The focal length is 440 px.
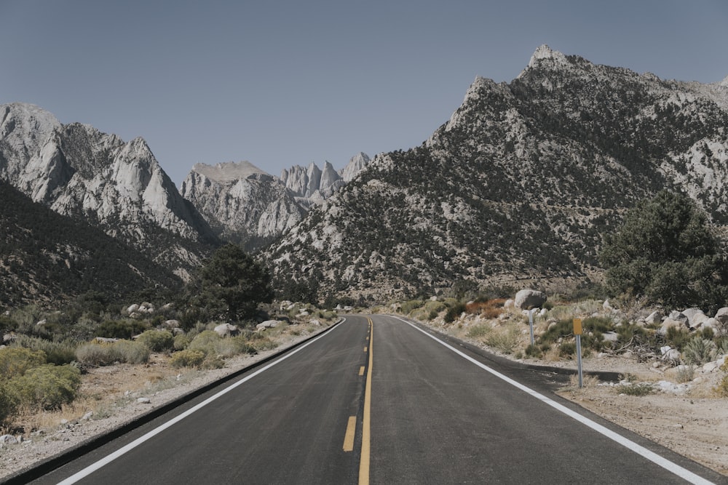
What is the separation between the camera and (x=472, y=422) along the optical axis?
734 cm

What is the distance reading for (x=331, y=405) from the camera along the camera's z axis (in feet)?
29.6

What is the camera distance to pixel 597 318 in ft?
49.0

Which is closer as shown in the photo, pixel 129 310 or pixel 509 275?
pixel 129 310

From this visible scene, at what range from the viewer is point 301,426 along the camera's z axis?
746 centimetres

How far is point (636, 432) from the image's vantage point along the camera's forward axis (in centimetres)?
648

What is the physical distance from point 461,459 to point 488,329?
52.7 ft

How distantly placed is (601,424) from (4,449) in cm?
929

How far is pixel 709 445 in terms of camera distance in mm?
5812

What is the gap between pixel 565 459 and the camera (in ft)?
17.8

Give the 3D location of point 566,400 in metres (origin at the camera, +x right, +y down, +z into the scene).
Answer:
(4.04, 3.15, 8.71)

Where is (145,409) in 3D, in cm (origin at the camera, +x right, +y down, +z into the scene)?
(-454, 347, 907)

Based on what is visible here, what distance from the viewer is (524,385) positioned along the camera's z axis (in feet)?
33.7

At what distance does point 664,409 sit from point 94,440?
9.66 meters

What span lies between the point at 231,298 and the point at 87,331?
1268 centimetres

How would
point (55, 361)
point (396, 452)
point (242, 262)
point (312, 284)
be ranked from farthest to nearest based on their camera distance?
point (312, 284) → point (242, 262) → point (55, 361) → point (396, 452)

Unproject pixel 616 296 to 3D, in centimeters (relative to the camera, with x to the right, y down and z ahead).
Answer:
(1321, 281, 2284)

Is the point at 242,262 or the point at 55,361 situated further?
the point at 242,262

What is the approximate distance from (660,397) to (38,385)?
44.3 feet

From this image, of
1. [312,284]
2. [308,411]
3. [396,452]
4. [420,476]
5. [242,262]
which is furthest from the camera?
[312,284]

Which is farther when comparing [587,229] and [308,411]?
[587,229]

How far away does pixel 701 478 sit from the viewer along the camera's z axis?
4.63m

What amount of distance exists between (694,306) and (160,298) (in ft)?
203
